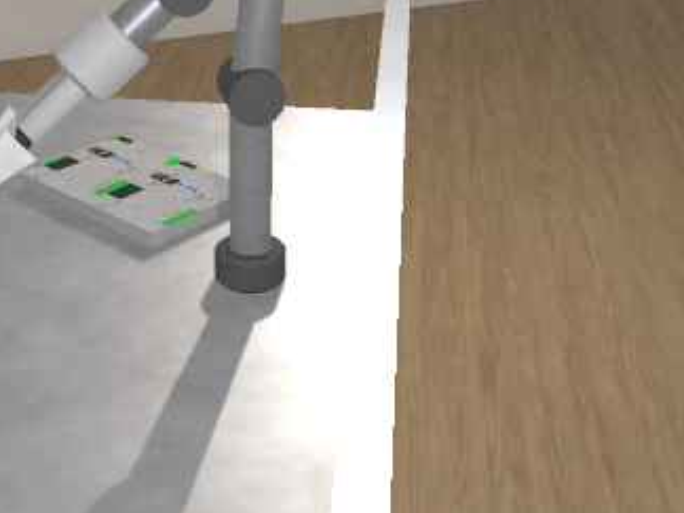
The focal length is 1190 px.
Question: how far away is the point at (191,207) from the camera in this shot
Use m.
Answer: 1.27 meters.

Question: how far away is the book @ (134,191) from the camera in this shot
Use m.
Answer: 1.30 meters.

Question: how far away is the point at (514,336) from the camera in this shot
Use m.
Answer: 2.64 meters.

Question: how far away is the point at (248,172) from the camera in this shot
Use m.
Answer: 1.11 meters.

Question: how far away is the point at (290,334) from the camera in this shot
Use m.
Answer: 1.09 meters.

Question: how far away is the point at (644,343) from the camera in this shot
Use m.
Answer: 2.64 meters.

